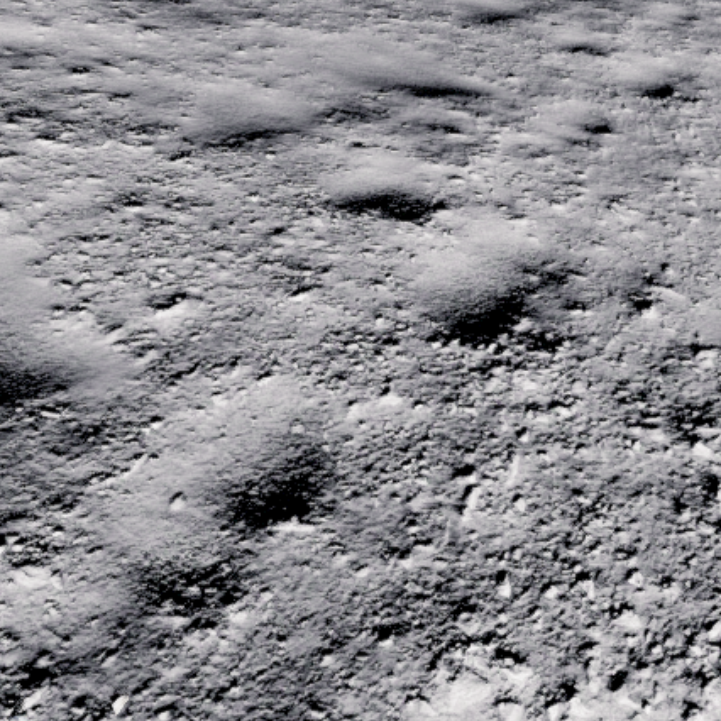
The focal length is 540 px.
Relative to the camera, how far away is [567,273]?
2.95 metres

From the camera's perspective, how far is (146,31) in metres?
4.91

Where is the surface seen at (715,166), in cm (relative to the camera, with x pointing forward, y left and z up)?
(410, -270, 146)

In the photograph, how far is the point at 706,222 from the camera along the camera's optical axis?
3.47 m

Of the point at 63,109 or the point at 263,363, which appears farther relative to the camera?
the point at 63,109

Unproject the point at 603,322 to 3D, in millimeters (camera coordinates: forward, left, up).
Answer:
(2661, -1217, 182)

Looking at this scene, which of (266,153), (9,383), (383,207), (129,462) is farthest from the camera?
(266,153)

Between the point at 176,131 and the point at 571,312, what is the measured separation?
270 centimetres

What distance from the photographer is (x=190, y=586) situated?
5.27 feet

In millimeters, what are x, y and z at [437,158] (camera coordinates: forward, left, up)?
(3763, -534, 1353)

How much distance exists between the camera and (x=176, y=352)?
7.47 feet

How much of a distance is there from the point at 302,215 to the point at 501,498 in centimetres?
195

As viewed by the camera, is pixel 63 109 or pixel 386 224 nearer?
pixel 386 224

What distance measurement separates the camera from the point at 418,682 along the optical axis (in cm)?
145

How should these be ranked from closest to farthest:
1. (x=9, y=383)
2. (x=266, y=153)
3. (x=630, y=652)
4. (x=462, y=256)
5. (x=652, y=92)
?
(x=630, y=652) → (x=9, y=383) → (x=462, y=256) → (x=266, y=153) → (x=652, y=92)

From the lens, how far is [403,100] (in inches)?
173

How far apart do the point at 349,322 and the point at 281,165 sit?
1473 millimetres

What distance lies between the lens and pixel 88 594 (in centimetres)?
157

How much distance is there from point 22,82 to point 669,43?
21.1 feet

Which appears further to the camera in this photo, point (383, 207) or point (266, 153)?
point (266, 153)

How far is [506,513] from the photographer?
185cm

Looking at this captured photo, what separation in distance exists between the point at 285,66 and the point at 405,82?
99 centimetres

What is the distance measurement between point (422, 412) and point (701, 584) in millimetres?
1136
